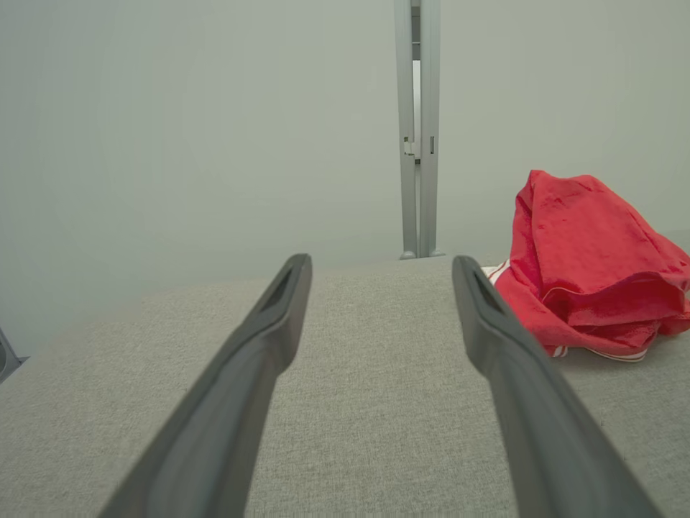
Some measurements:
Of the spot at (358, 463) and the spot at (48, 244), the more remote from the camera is the spot at (48, 244).
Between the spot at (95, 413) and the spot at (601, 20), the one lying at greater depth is the spot at (601, 20).
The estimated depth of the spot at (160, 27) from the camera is 61.5 centimeters.
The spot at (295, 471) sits 23.3 centimeters from the camera.
